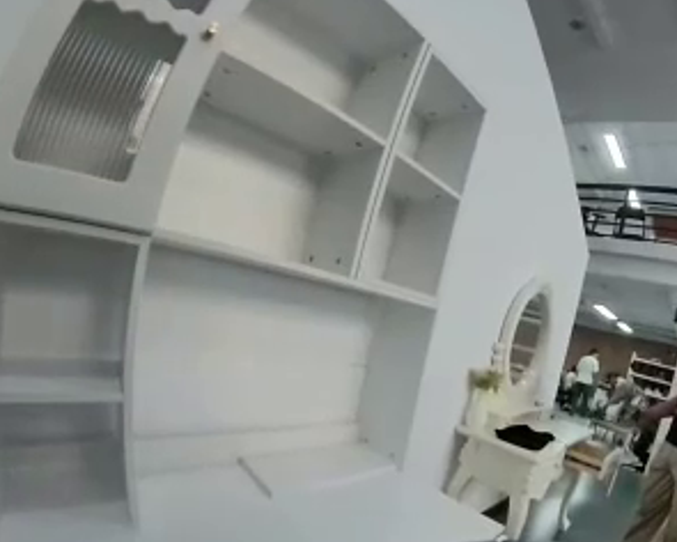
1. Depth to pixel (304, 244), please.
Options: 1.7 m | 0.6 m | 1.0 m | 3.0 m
1.0 m
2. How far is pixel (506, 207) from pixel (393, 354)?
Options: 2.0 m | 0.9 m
0.9 m
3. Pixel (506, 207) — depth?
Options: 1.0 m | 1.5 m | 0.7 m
1.5 m
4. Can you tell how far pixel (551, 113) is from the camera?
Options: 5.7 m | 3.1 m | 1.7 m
1.7 m
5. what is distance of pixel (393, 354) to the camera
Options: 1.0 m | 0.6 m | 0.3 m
1.0 m
